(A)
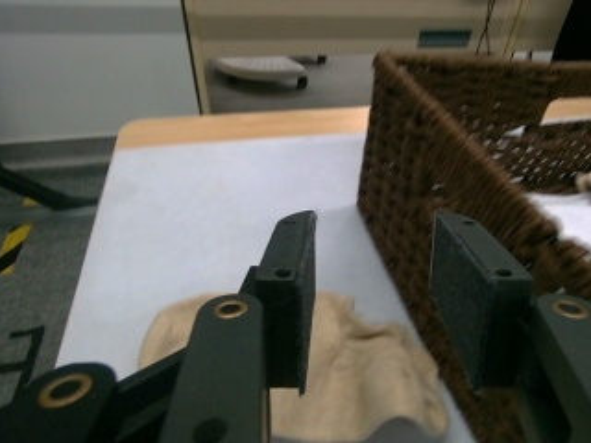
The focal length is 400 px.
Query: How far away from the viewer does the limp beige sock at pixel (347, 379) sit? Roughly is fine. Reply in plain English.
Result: From the viewpoint of this photo, the limp beige sock at pixel (347, 379) is 21 cm away.
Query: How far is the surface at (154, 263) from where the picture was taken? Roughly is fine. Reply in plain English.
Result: From where the picture was taken, the surface at (154, 263) is about 29 cm away.
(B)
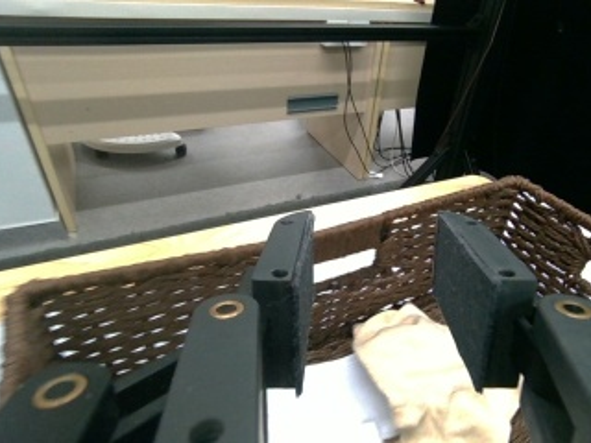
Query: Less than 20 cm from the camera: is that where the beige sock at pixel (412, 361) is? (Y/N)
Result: N
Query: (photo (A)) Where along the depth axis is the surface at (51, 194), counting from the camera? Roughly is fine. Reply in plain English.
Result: Along the camera's viewing axis, the surface at (51, 194) is 125 cm out.
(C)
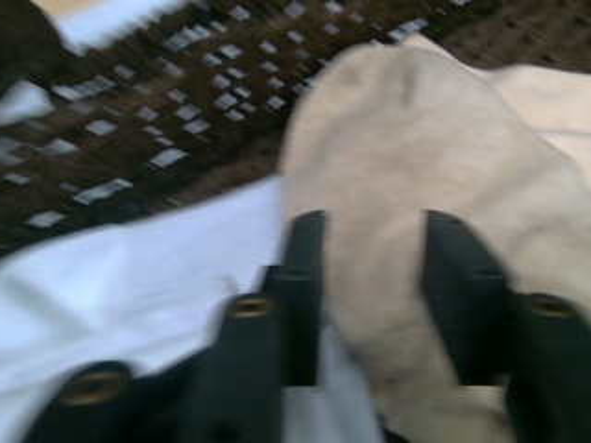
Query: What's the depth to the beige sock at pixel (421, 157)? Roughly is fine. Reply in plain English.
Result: The beige sock at pixel (421, 157) sits 12 cm from the camera.
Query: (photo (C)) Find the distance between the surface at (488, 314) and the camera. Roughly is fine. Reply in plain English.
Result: The estimated depth of the surface at (488, 314) from the camera is 7 cm.
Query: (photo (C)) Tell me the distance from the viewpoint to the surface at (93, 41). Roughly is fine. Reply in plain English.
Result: Relative to the camera, the surface at (93, 41) sits at a depth of 11 cm.
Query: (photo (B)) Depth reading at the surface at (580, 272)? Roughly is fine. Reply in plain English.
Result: Relative to the camera, the surface at (580, 272) sits at a depth of 30 cm.
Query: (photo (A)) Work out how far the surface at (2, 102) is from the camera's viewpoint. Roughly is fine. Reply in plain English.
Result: The distance from the camera to the surface at (2, 102) is 134 cm.
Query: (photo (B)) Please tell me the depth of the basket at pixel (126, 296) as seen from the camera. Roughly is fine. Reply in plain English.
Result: In camera coordinates, the basket at pixel (126, 296) has a depth of 24 cm.
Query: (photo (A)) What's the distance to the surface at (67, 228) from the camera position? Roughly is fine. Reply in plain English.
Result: The distance from the camera to the surface at (67, 228) comes out to 126 cm.
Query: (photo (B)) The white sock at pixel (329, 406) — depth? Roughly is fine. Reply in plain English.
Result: Relative to the camera, the white sock at pixel (329, 406) sits at a depth of 25 cm.
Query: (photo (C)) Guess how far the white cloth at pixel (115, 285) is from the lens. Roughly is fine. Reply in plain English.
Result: The white cloth at pixel (115, 285) has a depth from the camera of 15 cm.
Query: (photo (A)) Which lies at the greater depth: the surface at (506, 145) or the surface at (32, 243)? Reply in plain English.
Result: From the camera's viewpoint, the farther of the surface at (506, 145) and the surface at (32, 243) is the surface at (32, 243).
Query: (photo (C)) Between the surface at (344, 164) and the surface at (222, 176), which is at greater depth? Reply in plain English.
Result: In terms of distance to the camera, between the surface at (344, 164) and the surface at (222, 176) the larger belongs to the surface at (222, 176).
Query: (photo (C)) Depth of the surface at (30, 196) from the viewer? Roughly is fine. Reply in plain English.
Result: The camera is separated from the surface at (30, 196) by 14 cm.
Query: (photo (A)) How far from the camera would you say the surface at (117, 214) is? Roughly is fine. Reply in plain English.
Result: The camera sees the surface at (117, 214) at a depth of 32 cm.
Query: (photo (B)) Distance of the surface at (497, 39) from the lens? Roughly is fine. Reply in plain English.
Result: The distance from the camera to the surface at (497, 39) is 128 cm.
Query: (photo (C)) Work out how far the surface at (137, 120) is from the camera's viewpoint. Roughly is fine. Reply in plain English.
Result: Looking through the camera, the surface at (137, 120) is about 14 cm away.
